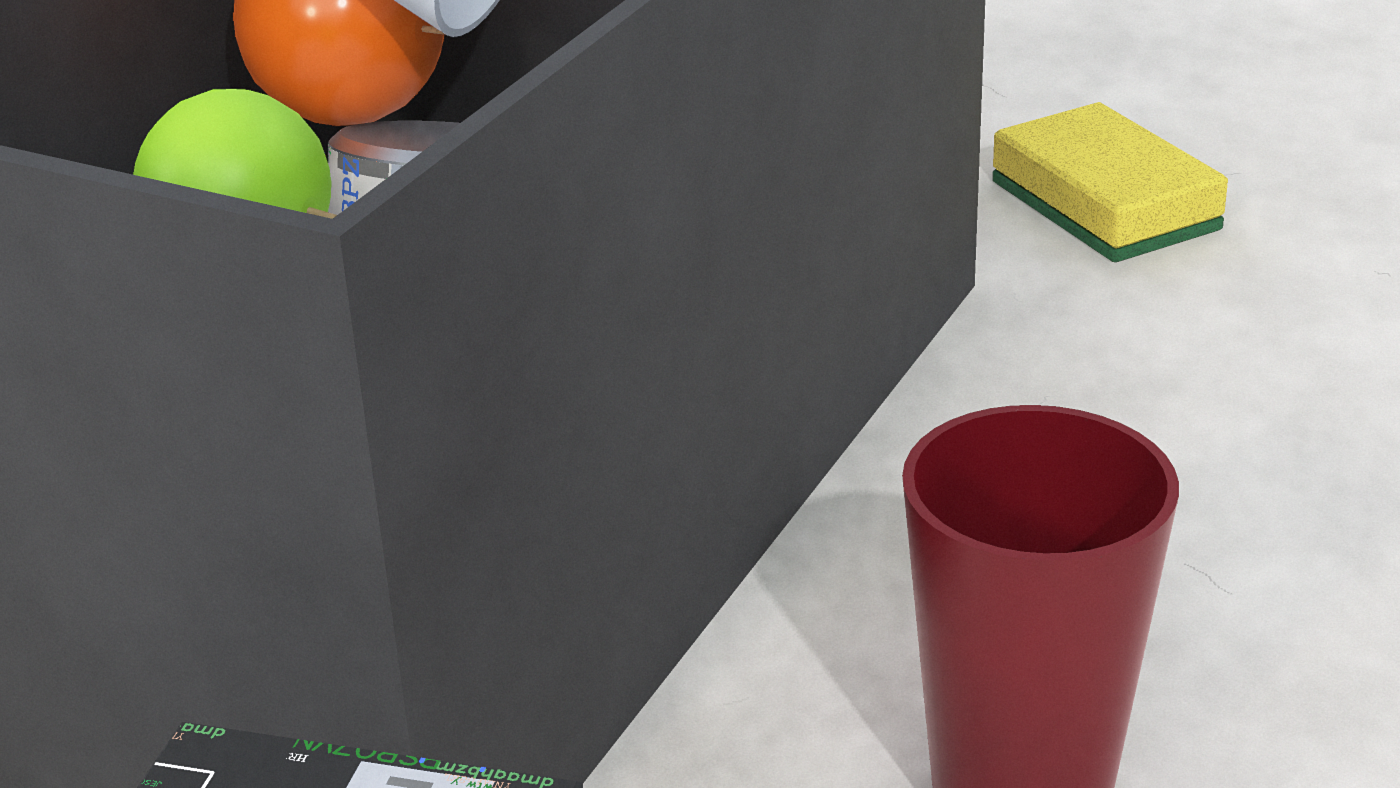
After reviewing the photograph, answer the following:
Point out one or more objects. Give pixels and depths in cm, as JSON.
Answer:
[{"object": "cup", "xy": [1030, 618], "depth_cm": 55.2}]

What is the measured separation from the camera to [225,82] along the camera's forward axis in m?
0.894

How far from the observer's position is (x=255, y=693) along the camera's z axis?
56.2 cm

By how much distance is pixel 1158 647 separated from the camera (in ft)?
2.251

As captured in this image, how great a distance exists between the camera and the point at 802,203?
698 mm

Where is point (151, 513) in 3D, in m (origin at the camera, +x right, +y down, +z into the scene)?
(-0.136, 0.030, 0.544)

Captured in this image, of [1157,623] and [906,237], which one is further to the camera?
[906,237]

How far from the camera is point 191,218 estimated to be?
0.485m

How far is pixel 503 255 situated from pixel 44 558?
0.152 m

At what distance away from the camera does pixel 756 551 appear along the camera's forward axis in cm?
72.8

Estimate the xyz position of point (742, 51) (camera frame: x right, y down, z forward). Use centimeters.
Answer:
(1.2, -9.9, 63.2)

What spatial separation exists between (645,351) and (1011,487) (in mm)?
109

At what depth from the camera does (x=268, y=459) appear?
1.686ft

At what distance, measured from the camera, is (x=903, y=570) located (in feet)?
2.377

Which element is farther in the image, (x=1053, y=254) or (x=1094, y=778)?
(x=1053, y=254)

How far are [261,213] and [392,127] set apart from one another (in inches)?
15.48

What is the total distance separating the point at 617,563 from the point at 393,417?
0.143 meters

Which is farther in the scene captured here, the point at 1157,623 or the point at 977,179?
the point at 977,179
